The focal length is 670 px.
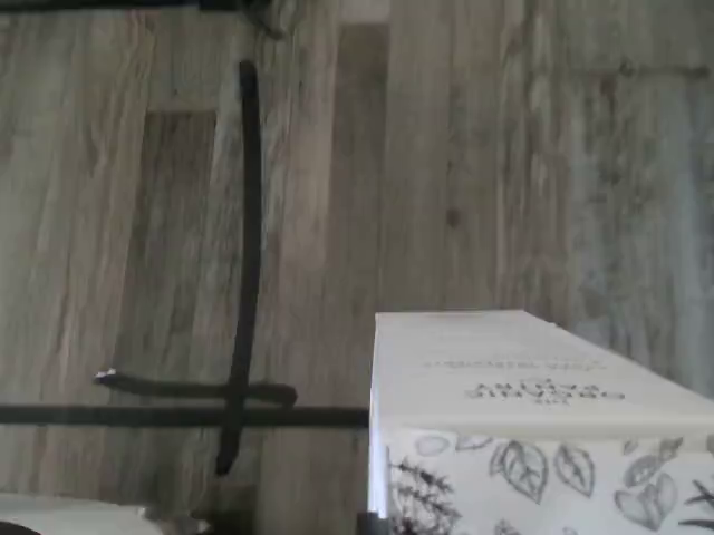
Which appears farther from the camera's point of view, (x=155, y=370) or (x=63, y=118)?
(x=63, y=118)

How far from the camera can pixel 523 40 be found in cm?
69.0

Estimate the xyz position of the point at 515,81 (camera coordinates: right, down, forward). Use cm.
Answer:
(15.0, -19.9, 68.0)

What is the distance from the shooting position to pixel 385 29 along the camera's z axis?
71.7cm

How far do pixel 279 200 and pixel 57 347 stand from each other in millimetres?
269

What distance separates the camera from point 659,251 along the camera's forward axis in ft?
2.036

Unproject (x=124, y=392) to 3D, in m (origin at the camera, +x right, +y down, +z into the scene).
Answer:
(-0.237, 0.111, 0.663)

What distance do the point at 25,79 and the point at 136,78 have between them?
0.445 ft

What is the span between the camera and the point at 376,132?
0.690 m

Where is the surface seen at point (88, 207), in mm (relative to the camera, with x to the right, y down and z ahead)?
(-295, -76, 718)

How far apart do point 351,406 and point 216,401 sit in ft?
0.432

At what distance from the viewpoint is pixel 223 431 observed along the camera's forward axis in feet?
2.098

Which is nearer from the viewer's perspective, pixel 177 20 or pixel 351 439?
pixel 351 439

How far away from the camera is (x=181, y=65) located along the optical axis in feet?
2.441

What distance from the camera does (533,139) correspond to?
0.664 m

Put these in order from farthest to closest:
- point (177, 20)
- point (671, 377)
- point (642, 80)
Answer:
point (177, 20) > point (642, 80) > point (671, 377)

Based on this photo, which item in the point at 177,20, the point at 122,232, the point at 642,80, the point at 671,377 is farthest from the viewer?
the point at 177,20

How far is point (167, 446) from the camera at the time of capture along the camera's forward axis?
64.4 cm

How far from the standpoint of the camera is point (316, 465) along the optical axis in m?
0.620

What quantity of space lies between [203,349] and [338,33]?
1.188 feet

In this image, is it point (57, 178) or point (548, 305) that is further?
point (57, 178)

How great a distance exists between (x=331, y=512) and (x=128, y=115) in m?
0.469

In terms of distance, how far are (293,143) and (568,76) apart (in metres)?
0.284
